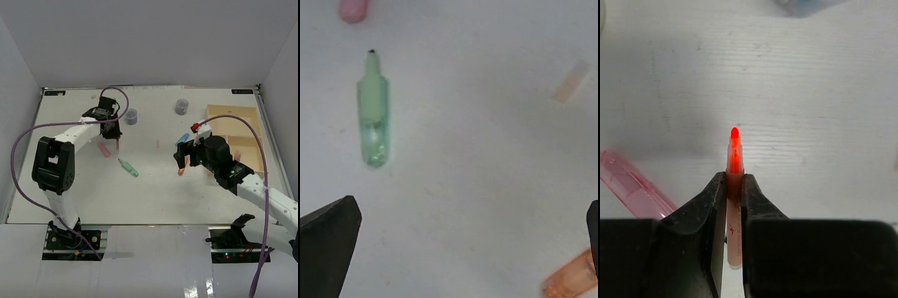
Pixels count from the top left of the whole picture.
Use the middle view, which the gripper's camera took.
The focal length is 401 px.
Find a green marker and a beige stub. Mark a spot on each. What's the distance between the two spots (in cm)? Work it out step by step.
Green marker: at (373, 111), depth ≈ 35.2 cm
Beige stub: at (573, 81), depth ≈ 34.2 cm
Difference across the image ≈ 17.5 cm
Depth difference = 35.2 − 34.2 = 1.0 cm
Distance = √(difference across the image² + depth difference²) = √(17.5² + 1.0²) = 17.5 cm
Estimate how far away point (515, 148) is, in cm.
33.2
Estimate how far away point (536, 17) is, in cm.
36.8
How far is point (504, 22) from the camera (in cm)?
37.2
